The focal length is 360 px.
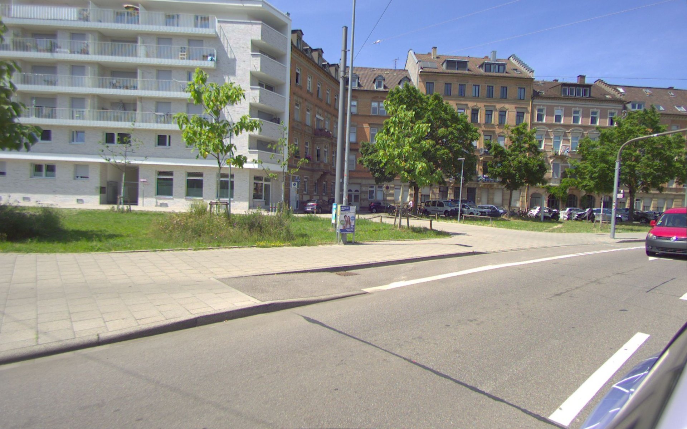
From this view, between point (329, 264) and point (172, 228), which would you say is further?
point (172, 228)

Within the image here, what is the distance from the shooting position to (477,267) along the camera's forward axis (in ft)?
29.7

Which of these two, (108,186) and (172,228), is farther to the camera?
(108,186)

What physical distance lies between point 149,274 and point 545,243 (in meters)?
15.2

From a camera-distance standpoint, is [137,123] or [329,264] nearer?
[329,264]

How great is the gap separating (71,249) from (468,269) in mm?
9285

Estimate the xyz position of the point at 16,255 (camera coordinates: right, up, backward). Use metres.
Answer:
(-6.47, -0.87, -7.14)

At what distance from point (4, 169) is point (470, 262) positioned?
135 feet

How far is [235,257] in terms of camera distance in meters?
8.39

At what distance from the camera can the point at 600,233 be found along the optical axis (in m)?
21.4

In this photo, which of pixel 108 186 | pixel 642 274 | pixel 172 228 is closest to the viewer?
pixel 642 274

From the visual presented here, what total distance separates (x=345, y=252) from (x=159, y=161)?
2784 centimetres

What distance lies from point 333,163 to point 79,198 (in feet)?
90.7

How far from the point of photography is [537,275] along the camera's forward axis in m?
8.13

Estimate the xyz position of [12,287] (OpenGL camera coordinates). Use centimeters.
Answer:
(-471, -107, -512)

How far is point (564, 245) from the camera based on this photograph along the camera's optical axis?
51.2ft

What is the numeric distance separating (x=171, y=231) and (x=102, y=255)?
102 inches

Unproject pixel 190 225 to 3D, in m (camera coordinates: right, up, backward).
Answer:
(-4.51, -0.44, -10.80)

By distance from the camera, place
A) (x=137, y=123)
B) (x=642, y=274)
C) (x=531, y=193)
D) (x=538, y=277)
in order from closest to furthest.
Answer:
(x=538, y=277), (x=642, y=274), (x=137, y=123), (x=531, y=193)

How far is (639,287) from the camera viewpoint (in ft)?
23.1

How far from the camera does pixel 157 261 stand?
742cm

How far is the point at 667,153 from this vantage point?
100ft

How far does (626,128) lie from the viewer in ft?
103
